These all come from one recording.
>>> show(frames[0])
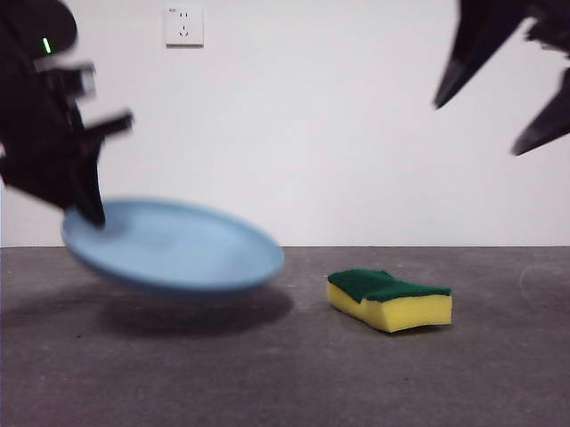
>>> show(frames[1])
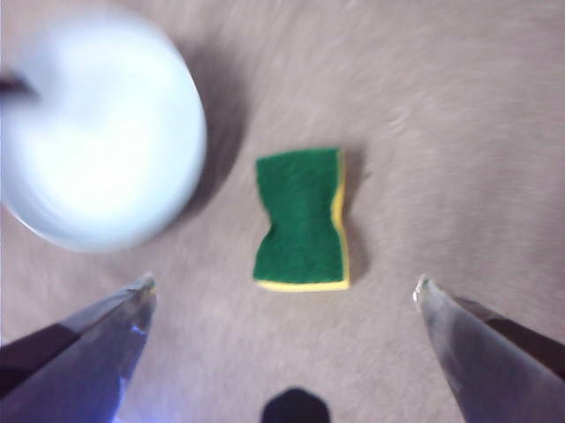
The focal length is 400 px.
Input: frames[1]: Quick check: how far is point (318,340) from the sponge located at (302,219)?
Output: 8.9 cm
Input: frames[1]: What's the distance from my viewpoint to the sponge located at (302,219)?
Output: 28.1 cm
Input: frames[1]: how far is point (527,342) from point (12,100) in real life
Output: 43.6 cm
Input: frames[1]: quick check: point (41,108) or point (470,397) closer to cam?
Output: point (470,397)
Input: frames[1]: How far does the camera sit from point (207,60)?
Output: 39.8 cm
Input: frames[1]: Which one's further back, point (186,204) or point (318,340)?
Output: point (186,204)
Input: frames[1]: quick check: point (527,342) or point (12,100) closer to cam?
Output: point (527,342)
